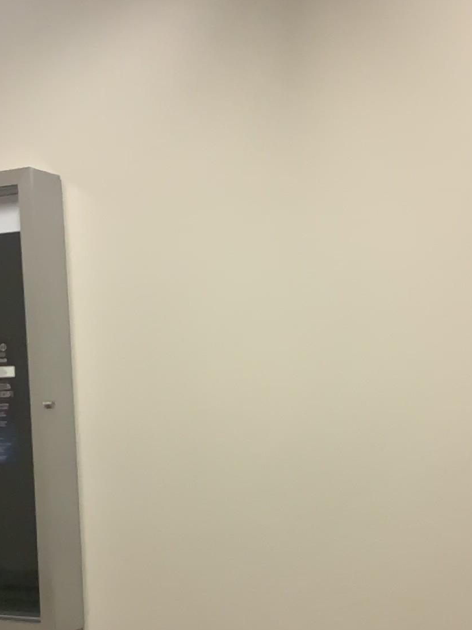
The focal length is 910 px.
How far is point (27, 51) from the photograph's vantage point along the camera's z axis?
122 inches

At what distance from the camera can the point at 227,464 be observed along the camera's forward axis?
2745 millimetres

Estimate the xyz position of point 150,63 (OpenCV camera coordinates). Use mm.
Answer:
(-264, -777, 2895)

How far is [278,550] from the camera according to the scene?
105 inches

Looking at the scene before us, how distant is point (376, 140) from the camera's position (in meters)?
2.58

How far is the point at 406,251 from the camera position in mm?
2533

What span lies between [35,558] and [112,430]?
0.49 metres

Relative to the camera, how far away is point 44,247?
9.43ft

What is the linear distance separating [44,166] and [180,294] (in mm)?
658

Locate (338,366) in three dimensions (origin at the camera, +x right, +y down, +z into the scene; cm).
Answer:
(29, 15, 260)

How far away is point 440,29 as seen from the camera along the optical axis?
2509mm

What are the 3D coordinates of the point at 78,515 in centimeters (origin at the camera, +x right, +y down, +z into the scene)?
(-52, 66, 296)

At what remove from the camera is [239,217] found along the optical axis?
2.75 metres

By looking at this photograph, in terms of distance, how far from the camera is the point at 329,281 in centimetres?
263

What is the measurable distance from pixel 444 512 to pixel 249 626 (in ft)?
2.35
